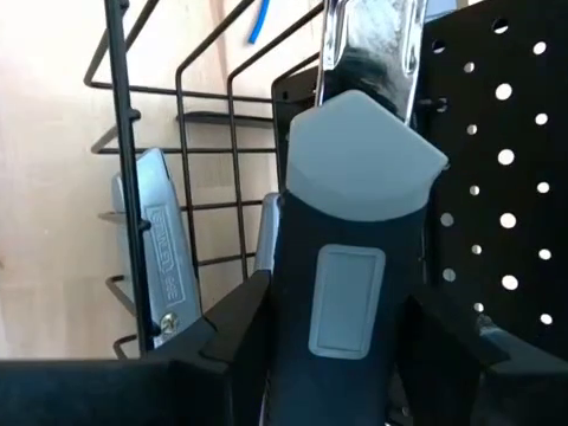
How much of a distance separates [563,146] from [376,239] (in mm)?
106

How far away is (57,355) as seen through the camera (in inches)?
7.39

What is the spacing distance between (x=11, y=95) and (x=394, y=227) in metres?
0.186

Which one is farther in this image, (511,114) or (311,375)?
(511,114)

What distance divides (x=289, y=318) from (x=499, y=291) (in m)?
0.119

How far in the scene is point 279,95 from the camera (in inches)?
9.66

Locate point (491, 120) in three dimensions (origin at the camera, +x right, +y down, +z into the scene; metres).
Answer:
(0.084, -0.038, 0.152)

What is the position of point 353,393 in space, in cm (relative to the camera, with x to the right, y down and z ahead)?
(1.5, 4.0, 8.3)

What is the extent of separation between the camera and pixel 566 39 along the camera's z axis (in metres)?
0.130

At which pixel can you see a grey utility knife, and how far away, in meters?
(355, 201), 0.074 meters

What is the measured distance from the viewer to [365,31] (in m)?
0.085

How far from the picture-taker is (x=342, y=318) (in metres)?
0.080

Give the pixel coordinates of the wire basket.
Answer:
(127,154)

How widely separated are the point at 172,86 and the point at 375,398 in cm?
20.2

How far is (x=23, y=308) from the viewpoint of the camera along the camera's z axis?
0.179 m

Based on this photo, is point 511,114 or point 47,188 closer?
point 511,114

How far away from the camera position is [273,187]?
0.266 m

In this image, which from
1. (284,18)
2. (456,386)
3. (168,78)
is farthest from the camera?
(284,18)

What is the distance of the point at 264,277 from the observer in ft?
0.313
